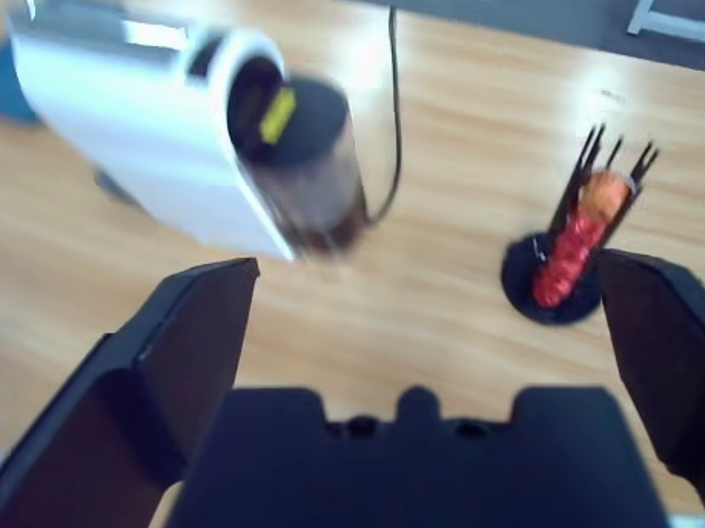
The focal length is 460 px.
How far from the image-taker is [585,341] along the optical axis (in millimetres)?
431

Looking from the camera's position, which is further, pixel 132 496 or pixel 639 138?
pixel 639 138

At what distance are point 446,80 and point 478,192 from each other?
18.2 centimetres

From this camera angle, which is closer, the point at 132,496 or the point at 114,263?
the point at 132,496

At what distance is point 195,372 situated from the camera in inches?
3.58

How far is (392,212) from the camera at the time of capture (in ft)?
1.744

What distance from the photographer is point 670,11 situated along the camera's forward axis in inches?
62.67

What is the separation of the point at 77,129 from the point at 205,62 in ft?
0.506

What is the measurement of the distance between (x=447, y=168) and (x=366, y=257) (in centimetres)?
15.2

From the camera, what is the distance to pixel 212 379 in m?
0.097

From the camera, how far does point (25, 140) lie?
2.179ft

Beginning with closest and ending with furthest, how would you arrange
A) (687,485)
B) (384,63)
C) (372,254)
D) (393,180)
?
1. (687,485)
2. (372,254)
3. (393,180)
4. (384,63)

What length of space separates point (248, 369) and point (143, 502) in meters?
0.409

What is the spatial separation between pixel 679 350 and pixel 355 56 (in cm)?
65.1

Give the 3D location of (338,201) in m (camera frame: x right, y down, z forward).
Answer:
(-0.012, -0.057, 0.430)

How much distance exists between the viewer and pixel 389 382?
44.7 centimetres

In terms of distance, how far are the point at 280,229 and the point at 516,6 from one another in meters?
1.737

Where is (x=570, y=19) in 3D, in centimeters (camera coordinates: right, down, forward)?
(82.5, -93.4, 166.8)

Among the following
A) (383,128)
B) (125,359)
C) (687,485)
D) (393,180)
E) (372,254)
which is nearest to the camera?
(125,359)

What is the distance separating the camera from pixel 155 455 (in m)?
0.083

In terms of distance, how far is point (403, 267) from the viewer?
19.67 inches

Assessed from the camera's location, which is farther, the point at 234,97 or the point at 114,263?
the point at 114,263

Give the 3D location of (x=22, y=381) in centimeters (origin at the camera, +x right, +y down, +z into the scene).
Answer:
(-33.9, 12.2, 51.4)
